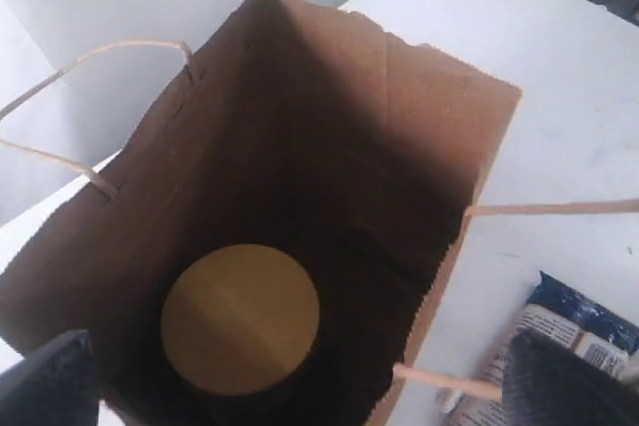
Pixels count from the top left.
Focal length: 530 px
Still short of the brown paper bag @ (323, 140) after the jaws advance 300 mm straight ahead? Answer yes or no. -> no
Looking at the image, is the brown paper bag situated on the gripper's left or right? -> right
